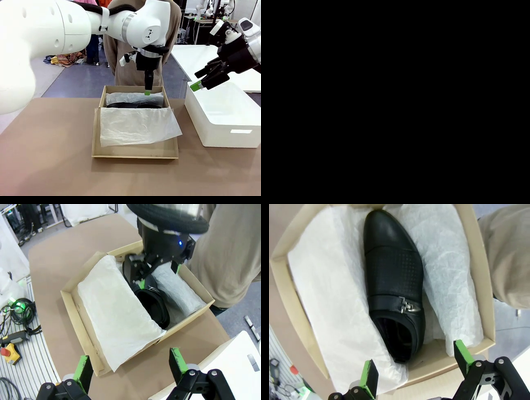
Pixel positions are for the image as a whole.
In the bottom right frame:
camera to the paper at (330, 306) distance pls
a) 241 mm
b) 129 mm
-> a
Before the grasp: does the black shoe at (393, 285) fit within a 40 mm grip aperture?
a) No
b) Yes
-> a
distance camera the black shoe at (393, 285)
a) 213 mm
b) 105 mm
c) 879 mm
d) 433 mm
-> a
